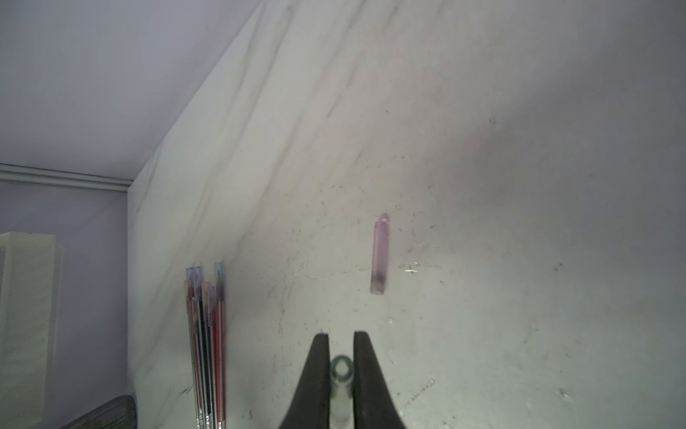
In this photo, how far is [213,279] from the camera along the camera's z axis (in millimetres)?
336

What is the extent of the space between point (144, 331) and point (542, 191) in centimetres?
69.9

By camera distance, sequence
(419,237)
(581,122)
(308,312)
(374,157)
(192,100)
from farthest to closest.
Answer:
(192,100), (308,312), (374,157), (419,237), (581,122)

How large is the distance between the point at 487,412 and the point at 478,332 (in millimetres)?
39

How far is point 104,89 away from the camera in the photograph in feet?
1.357

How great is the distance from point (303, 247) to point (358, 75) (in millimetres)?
148

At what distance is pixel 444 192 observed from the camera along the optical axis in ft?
0.498

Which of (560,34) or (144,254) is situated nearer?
(560,34)

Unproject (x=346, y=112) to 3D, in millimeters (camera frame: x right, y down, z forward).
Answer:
(6, -77, 205)

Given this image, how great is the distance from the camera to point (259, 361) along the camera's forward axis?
0.851ft

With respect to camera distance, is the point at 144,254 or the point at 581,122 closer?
the point at 581,122

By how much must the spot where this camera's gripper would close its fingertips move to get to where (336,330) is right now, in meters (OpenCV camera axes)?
(-0.002, 0.043, 0.103)

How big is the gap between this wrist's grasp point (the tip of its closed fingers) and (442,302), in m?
0.083

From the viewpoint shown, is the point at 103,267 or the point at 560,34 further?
the point at 103,267

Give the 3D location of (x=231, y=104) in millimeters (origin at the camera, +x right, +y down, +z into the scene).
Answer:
(-147, -134, 330)

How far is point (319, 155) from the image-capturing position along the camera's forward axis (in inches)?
8.71

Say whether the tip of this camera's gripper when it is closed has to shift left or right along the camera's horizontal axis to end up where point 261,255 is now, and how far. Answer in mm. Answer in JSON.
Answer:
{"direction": "left", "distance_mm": 87}

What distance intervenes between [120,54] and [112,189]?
1.542 ft

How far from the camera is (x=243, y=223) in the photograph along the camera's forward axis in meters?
0.294

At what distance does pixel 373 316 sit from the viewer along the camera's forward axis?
0.177 m

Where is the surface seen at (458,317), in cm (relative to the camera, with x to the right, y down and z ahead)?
(7.1, 6.0, 14.3)

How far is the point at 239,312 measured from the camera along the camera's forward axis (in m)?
0.290

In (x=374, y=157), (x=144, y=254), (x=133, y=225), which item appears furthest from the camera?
(x=133, y=225)

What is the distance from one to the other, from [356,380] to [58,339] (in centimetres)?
83.1

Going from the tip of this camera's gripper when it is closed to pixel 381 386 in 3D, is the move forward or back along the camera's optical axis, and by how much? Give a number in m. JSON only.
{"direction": "back", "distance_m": 0.028}

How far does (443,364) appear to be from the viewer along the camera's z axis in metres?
0.146

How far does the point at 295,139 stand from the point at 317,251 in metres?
0.108
